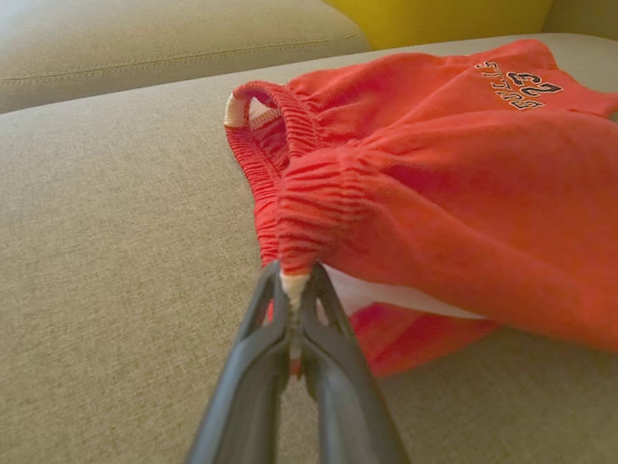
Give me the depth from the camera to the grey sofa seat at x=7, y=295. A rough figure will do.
About 6 inches.

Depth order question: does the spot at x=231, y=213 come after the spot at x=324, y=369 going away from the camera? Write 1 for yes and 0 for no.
1

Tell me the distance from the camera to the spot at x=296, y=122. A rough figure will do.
About 8 inches.

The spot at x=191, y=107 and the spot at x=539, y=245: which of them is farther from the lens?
The spot at x=191, y=107.

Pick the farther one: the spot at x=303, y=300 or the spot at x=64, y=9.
The spot at x=64, y=9.

